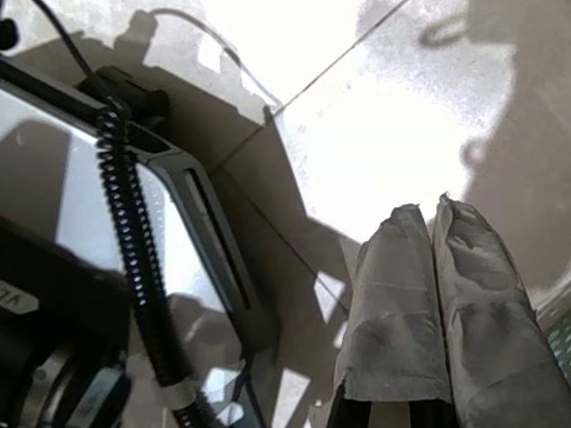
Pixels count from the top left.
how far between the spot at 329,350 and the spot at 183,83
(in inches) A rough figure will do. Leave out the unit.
13
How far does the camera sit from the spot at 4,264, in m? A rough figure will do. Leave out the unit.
0.53
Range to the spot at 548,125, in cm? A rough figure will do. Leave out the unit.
65
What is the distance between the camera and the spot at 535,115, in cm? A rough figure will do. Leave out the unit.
65
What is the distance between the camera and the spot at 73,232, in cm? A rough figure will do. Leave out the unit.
51
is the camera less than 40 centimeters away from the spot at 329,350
Nope.
